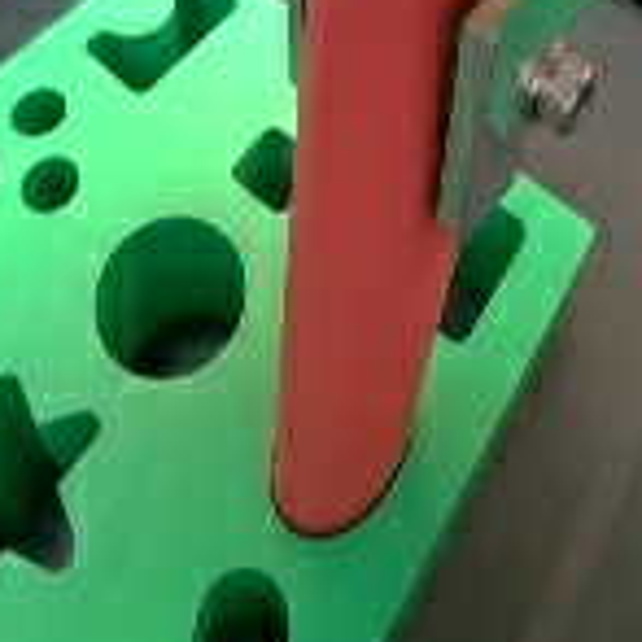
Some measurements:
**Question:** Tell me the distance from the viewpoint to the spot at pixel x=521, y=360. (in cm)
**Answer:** 23.6 centimeters

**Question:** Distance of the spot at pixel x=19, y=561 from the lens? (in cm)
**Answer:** 20.6 centimeters

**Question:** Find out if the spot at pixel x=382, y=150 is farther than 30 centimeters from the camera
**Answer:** no

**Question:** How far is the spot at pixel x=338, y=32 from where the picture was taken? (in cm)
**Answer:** 11.9 centimeters

